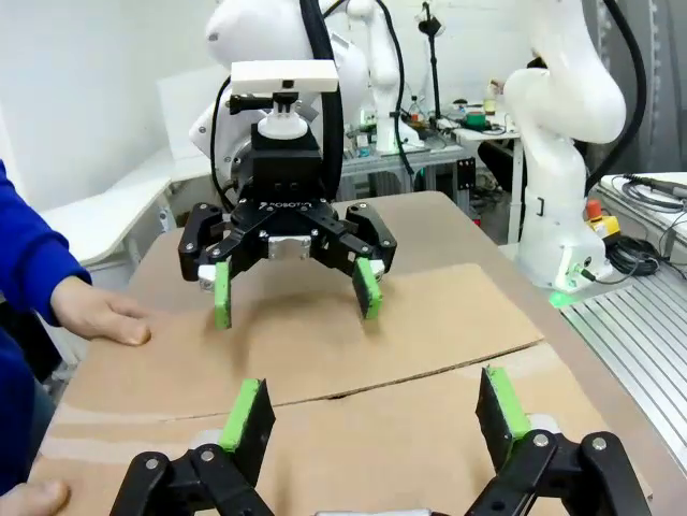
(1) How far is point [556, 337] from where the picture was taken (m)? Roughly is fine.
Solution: Point [556, 337] appears at a camera distance of 0.37 meters.
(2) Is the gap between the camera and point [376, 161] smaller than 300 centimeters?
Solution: Yes.
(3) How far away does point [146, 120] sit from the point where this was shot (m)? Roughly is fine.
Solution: Point [146, 120] lies at roughly 2.42 meters from the camera.
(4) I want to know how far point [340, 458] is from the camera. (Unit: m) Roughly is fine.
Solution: Seen from the camera, point [340, 458] lies at a depth of 0.19 meters.
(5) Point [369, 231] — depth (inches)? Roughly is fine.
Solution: Relative to the camera, point [369, 231] sits at a depth of 12 inches.
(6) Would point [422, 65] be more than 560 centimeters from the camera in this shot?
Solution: No.
